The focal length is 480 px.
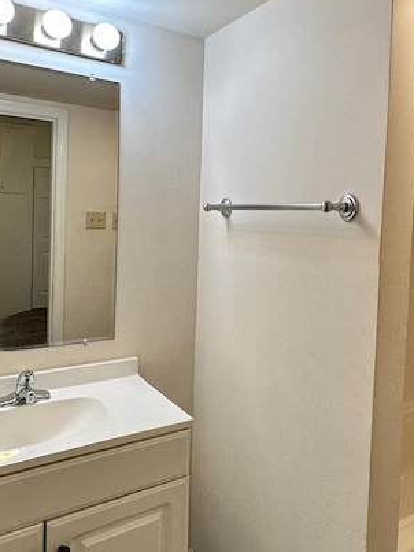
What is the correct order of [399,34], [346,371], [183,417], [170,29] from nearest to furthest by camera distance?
1. [399,34]
2. [346,371]
3. [183,417]
4. [170,29]

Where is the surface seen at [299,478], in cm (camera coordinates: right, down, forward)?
(29, 60, 146)

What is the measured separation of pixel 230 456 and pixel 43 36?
1.62m

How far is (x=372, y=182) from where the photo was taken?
1.14 metres

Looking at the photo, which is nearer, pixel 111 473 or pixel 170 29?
pixel 111 473

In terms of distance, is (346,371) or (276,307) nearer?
(346,371)

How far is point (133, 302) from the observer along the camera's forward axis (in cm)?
191

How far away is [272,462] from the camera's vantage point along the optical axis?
5.20 ft

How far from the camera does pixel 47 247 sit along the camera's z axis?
1.76m

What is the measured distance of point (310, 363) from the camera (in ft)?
4.56

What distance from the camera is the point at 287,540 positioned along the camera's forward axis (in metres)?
1.52

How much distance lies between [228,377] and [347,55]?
3.90 feet

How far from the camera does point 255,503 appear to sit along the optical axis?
1.68 metres

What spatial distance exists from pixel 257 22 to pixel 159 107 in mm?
502

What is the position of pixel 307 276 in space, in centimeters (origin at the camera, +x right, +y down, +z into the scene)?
(31, -1, 139)

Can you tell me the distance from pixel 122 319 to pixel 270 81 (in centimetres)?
103

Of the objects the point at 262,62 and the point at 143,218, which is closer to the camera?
the point at 262,62

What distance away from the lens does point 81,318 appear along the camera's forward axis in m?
1.83

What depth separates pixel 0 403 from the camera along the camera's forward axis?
1648 millimetres

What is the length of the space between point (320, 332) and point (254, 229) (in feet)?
1.51

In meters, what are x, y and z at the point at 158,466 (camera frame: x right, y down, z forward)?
(-0.12, 0.55, 1.48)

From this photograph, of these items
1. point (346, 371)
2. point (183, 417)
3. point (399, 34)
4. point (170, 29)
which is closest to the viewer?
point (399, 34)

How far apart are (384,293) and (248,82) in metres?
0.91
